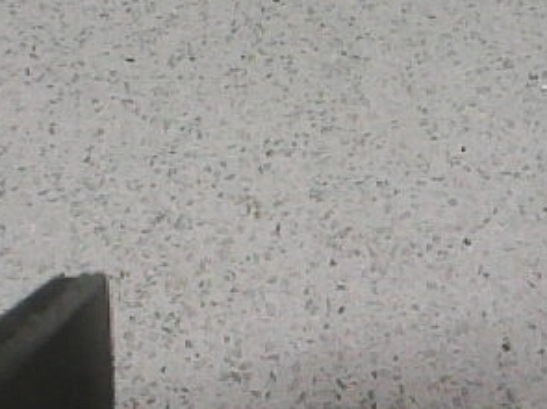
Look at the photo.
Query: Work out how far the point at column 282, row 63 is from the camera's viewpoint. In centimeters, please. Tell me briefly.
Result: Around 30.7 centimeters.
Query: Looking at this photo, what's the depth of the point at column 462, row 359? In centimeters, please. Tell me briefly.
Result: That's 25.9 centimeters.
Query: What distance is there between the point at column 429, row 86 and the point at column 497, row 382? In centimeters, please. Tell me briefly.
Result: My estimate is 10.0 centimeters.
Query: What's the depth of the point at column 381, row 78 in this frame? In centimeters, please. Tell me briefly.
Result: 30.2 centimeters from the camera.
Query: What's the camera's distance to the point at column 429, row 86? In centimeters, please. Tell me briefly.
Result: About 30.0 centimeters.
Query: What's the depth to the point at column 497, row 382? In centimeters, please. Tell me briefly.
Result: It's 25.5 centimeters away.
Query: Estimate depth: the point at column 534, row 61. In centimeters, please. Tell me briefly.
Result: I'd estimate 30.2 centimeters.
Query: Using depth, how far is the point at column 534, row 61 from the point at column 462, row 359? In centimeters, please. Tell me briefly.
Result: The distance is about 10.8 centimeters.
